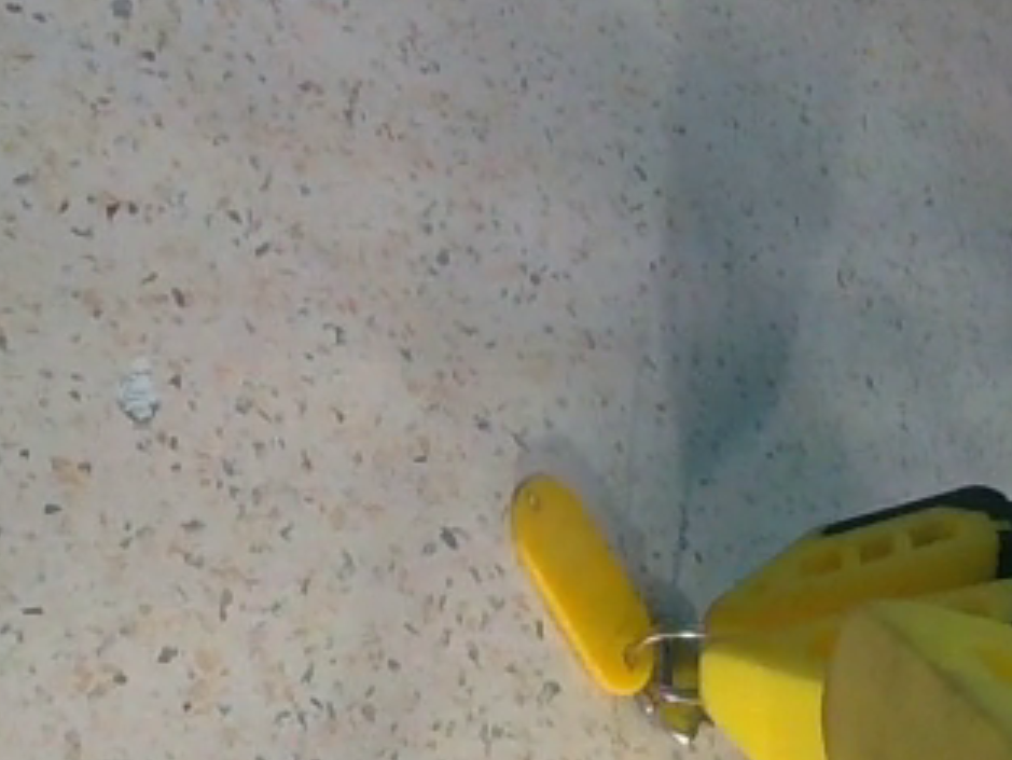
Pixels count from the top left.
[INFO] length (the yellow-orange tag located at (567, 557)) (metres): 0.049
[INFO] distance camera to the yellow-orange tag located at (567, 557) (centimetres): 25.8
